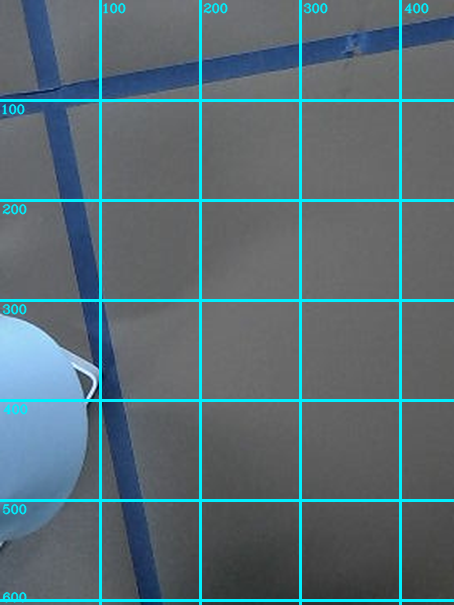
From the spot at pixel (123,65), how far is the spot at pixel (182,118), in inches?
1.3 in
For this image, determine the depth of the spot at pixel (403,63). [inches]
13.1 in
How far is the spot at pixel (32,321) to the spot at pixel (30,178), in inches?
2.5 in
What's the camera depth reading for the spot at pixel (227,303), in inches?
13.6 in
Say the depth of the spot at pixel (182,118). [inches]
13.2 in
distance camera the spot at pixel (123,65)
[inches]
13.1 in
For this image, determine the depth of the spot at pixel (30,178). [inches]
13.4 in
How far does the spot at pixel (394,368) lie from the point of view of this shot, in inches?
13.8 in
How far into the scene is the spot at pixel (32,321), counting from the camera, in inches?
13.7 in
